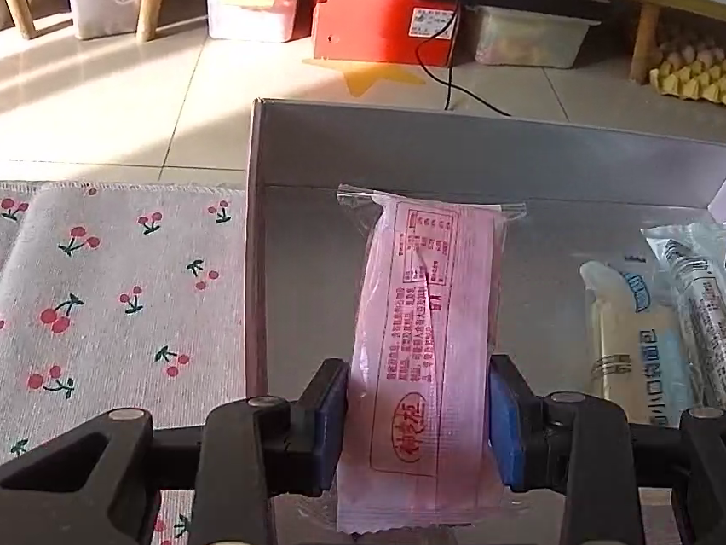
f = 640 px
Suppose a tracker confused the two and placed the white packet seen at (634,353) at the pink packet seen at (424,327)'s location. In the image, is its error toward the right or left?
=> Left.
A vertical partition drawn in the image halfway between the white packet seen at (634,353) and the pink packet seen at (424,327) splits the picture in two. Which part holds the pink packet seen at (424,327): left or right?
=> Left.
